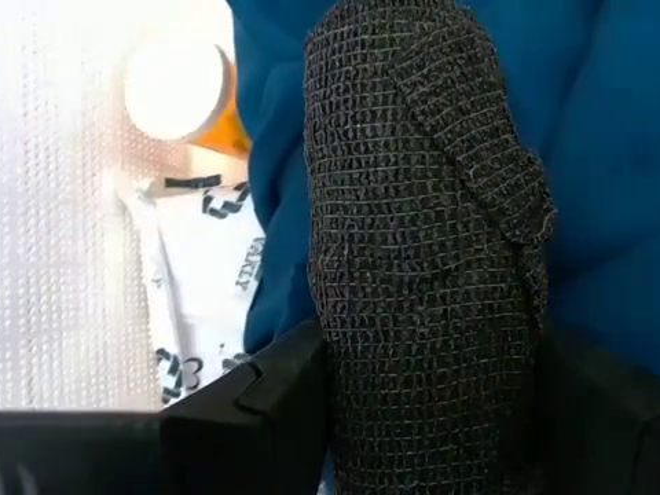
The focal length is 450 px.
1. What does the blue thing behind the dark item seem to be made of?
It seems to be made of soft fabric.
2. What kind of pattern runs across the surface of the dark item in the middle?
A grid of thin, pale lines
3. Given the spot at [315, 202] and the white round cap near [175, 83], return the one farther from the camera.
The white round cap near [175, 83] is further away.
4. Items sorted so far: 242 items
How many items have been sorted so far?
242 items
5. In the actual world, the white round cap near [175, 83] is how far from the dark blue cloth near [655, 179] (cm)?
I'd say 16.9 cm.
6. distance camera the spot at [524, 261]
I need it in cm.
Approximately 8.0 cm.
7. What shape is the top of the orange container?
Round
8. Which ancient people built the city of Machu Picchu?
The Inca built Machu Picchu in the Andes of what is now Peru.
